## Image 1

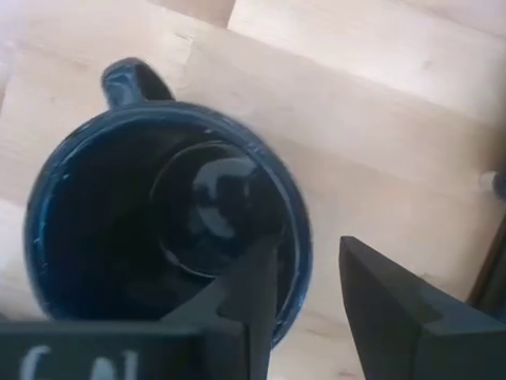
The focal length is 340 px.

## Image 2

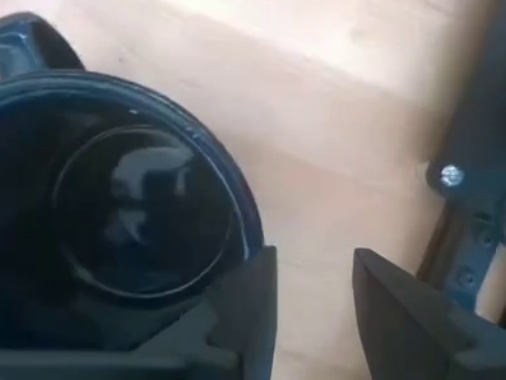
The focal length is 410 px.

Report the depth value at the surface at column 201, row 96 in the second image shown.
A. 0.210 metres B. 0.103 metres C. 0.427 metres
A. 0.210 metres
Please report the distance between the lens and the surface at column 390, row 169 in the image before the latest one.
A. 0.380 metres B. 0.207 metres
B. 0.207 metres
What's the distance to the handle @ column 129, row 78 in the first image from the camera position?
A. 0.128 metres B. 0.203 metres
A. 0.128 metres
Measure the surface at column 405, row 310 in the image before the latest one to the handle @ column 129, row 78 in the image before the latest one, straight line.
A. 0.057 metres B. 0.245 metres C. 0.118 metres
C. 0.118 metres
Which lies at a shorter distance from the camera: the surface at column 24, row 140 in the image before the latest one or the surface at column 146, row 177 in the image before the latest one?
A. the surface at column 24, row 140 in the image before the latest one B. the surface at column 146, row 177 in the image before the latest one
B. the surface at column 146, row 177 in the image before the latest one
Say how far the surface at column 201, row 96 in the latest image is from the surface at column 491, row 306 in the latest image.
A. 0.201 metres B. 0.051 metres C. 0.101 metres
A. 0.201 metres
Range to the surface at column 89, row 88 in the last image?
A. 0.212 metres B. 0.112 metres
B. 0.112 metres
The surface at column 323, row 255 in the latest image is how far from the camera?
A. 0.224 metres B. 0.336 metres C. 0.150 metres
A. 0.224 metres
